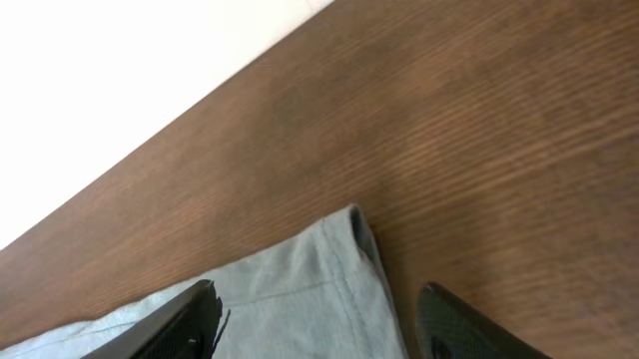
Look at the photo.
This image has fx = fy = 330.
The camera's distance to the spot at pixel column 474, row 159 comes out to 12.8 cm.
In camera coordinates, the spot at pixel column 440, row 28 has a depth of 15.3 cm.
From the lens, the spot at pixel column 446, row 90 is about 14.2 cm away.
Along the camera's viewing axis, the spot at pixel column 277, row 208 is 17.6 cm out.
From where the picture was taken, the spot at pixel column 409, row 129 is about 14.7 cm away.
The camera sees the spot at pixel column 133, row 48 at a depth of 20.4 cm.
